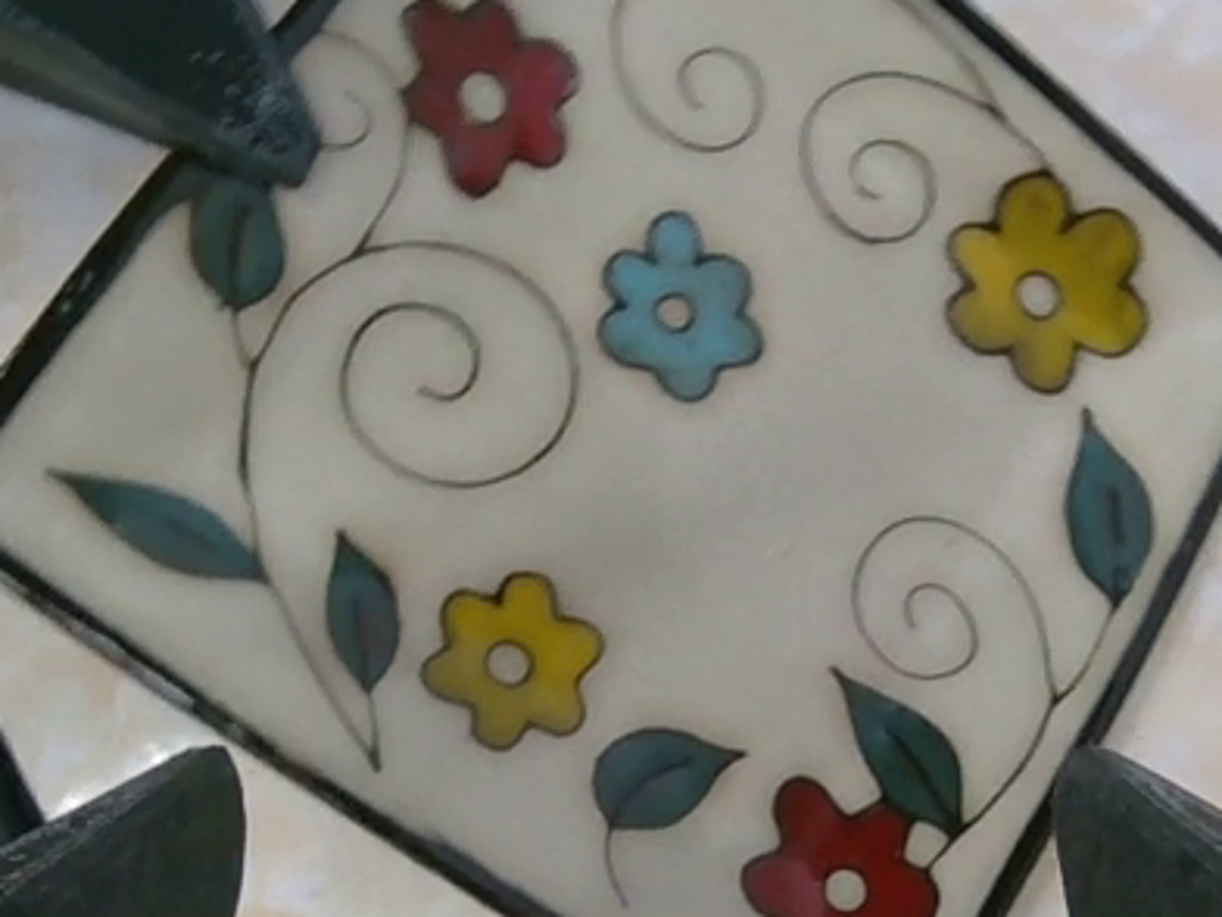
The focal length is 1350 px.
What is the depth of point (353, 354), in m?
0.254
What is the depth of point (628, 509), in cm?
27.1
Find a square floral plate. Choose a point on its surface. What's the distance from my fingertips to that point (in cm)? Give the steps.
Where the fingertips would meet: at (650, 782), depth ≈ 14.9 cm
Square floral plate: at (615, 460), depth ≈ 27.1 cm
Ahead = object depth − fingertip depth = 27.1 − 14.9 = 12.2 cm
Right of the fingertips ≈ -1.0 cm
Down from the fingertips ≈ -4.8 cm
Straight-line distance = √(ahead² + right² + down²) = √(12.2² + (-1.0)² + (-4.8)²) = 13.1 cm
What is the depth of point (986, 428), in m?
0.299
